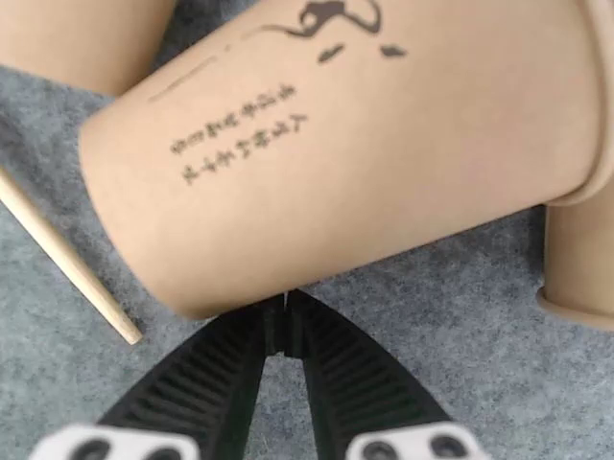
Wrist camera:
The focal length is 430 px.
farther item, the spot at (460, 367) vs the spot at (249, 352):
spot at (460, 367)
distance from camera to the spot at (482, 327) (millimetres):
145
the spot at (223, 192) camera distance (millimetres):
82
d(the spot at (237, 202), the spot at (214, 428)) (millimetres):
41
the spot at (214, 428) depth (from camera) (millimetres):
77
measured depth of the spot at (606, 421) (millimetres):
154
